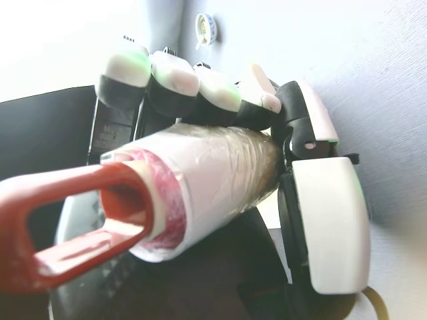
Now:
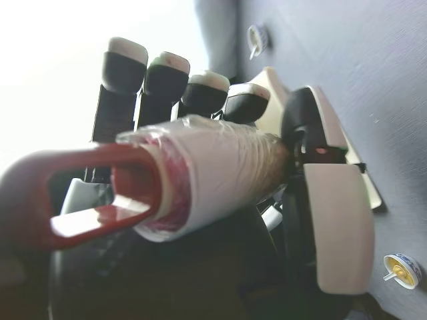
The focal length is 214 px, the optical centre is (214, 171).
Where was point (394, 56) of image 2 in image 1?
[349, 60]
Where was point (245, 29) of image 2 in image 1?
[193, 17]
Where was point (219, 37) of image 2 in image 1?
[163, 20]
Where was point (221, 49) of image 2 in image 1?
[163, 35]
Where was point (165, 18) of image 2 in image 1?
out of view
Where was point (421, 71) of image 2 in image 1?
[374, 77]
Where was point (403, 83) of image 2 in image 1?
[355, 88]
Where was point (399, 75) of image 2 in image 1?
[351, 80]
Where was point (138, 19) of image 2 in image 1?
out of view
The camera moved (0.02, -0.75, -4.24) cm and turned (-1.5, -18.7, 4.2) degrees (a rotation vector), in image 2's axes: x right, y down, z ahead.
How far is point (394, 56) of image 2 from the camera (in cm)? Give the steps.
In image 1: (349, 60)
Lens distortion: too large to triangulate
Depth by eye ≈ 15.7 cm
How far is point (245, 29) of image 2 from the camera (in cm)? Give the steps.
In image 1: (193, 17)
Lens distortion: too large to triangulate
Depth by eye ≈ 36.7 cm
